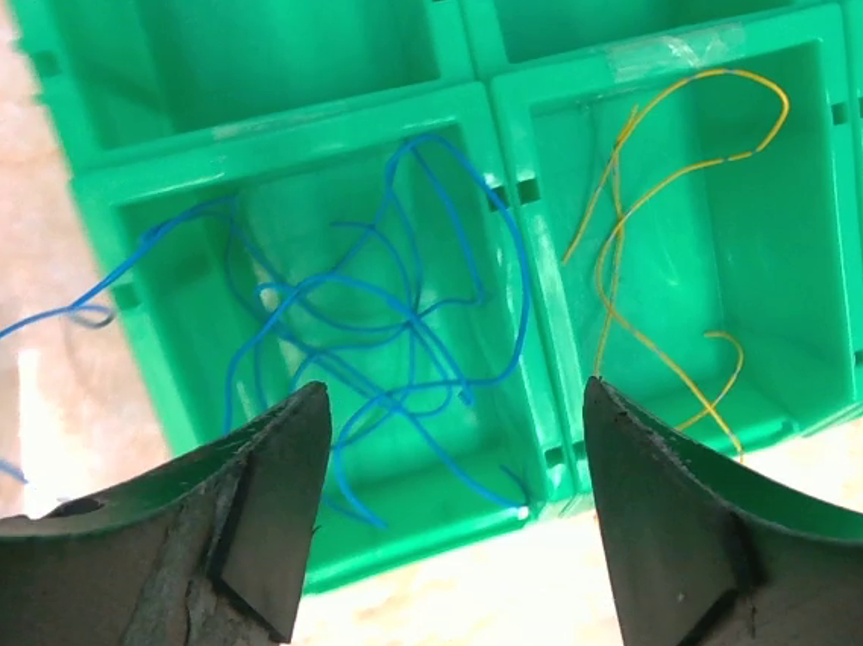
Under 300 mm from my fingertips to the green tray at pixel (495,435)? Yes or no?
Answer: Yes.
